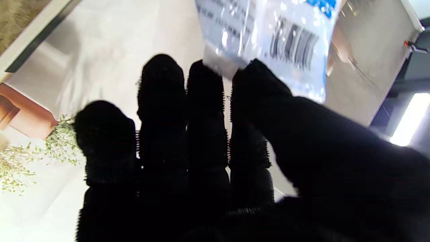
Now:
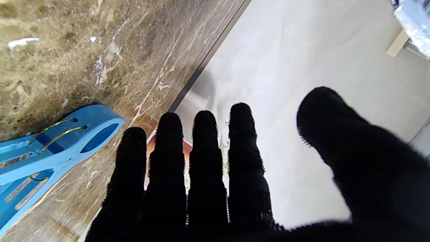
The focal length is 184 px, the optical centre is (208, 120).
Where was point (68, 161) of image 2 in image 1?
out of view
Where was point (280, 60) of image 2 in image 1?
[158, 24]
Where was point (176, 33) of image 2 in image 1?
out of view
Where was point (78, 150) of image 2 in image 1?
out of view
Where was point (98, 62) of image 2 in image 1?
out of view
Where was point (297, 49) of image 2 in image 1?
[175, 16]
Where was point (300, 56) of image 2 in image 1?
[178, 24]
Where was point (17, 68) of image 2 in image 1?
out of view
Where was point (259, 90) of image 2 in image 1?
[134, 53]
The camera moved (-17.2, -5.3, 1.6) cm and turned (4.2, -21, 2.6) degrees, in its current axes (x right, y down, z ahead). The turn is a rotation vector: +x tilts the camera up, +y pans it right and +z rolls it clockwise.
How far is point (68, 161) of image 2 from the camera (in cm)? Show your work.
Same point in image 1: out of view, so can't triangulate
Depth by eye ≈ 16.2 cm
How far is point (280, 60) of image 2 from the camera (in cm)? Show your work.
Same point in image 1: (158, 24)
Lens distortion: small
Without the rotation = (158, 24) rotated by (-4.2, 21, -2.6) degrees = (223, 44)
Disparity in x = 223 - 280 = -57 px
Pixels from centre = 223 - 208 = 15 px
Depth = (focal length × move right - pixels from centre × move ahead) / disparity = (184 × (-17.2) - 15 × 1.6) / (-57) = (-3164.8 - 24) / (-57) = -3188.8 / (-57) = 55.9 cm
